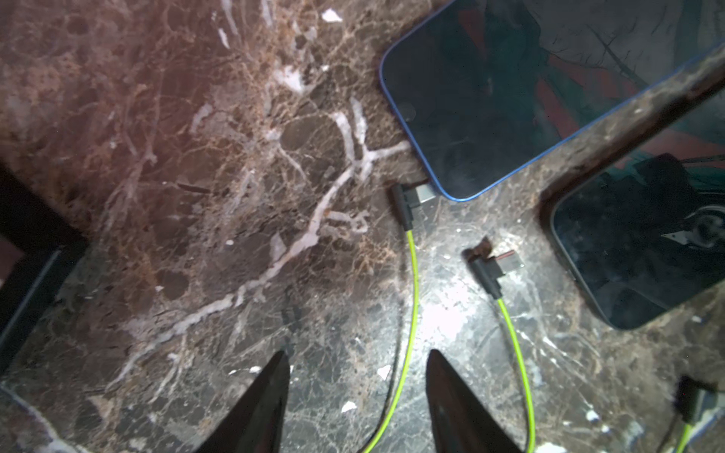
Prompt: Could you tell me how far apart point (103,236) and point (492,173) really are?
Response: Roughly 7.6 inches.

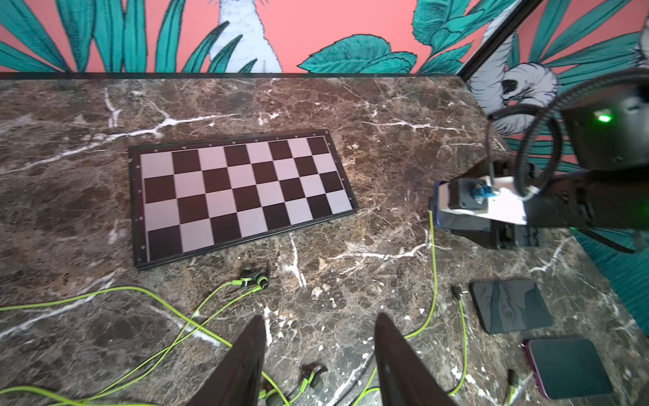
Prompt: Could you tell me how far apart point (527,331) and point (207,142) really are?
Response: Roughly 22.4 inches.

